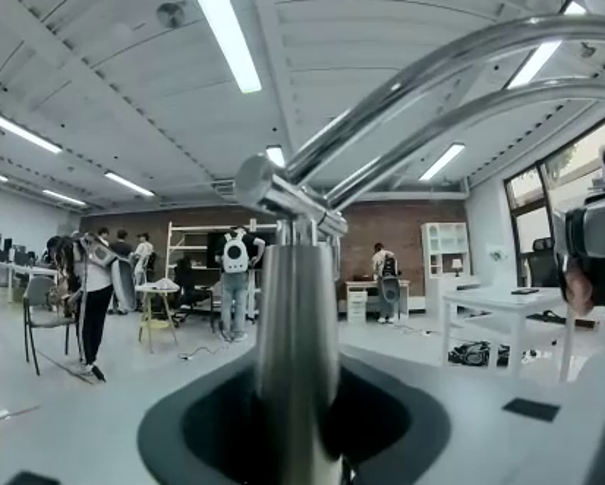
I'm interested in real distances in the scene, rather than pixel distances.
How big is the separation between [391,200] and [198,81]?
4.228m

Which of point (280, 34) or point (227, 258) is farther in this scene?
point (227, 258)

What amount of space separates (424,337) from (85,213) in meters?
7.971

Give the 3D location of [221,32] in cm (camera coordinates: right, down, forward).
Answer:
(-51.3, -140.9, 106.6)

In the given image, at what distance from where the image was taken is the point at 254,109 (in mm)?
2387

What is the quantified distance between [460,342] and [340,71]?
128.03 inches

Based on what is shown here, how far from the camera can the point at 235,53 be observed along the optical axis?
1.258 meters

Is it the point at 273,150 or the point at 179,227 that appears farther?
the point at 179,227

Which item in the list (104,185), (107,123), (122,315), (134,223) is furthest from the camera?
(134,223)

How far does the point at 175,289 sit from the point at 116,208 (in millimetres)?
3980

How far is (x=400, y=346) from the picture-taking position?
253.3 centimetres

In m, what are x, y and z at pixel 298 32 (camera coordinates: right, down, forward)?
(-0.001, -1.742, 1.406)

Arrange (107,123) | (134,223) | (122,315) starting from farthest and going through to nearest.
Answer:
(134,223) → (122,315) → (107,123)

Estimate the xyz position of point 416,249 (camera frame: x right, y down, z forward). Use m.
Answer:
(2.469, 0.169, 4.535)

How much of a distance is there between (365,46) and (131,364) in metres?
3.670

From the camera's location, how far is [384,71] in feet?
5.953

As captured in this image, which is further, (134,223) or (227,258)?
(134,223)

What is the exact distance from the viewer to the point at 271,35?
4.294 feet

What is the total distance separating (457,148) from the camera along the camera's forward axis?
257.8 centimetres

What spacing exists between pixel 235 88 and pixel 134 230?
4437 mm

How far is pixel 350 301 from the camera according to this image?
407.3cm

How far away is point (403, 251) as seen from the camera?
4.539 meters

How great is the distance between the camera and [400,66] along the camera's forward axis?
1.738 meters
